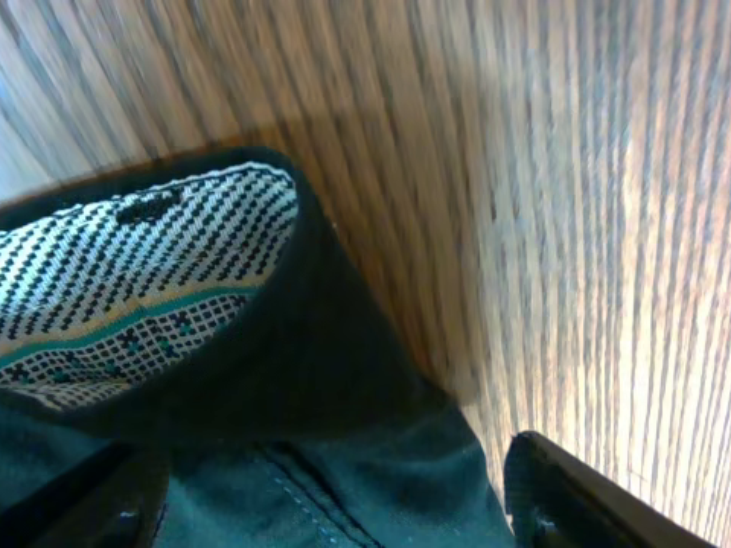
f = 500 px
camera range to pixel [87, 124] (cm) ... 6.6
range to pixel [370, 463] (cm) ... 10.4
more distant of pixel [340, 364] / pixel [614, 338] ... pixel [614, 338]
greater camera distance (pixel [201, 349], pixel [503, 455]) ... pixel [503, 455]
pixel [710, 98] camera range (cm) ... 8.7
